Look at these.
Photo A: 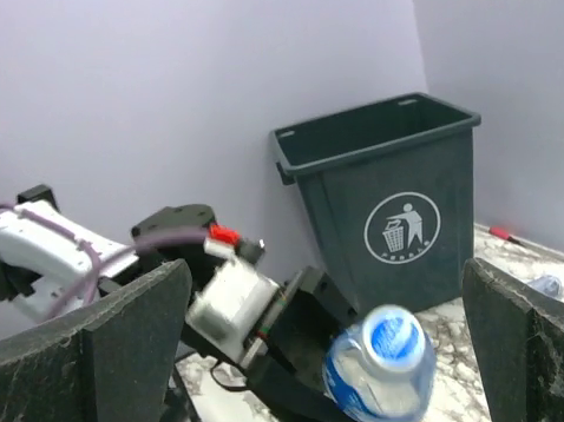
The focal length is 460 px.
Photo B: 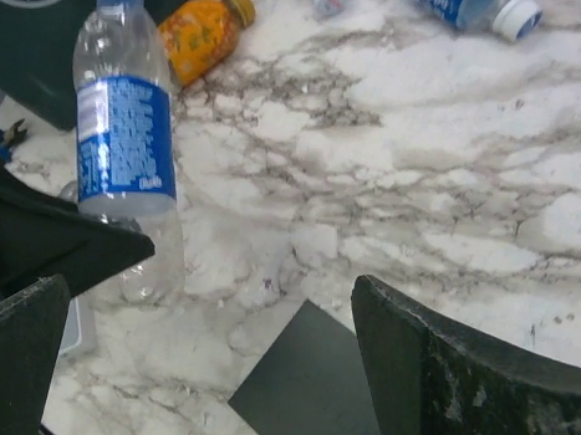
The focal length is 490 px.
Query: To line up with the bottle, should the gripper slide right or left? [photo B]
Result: left
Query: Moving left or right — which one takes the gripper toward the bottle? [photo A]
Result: right
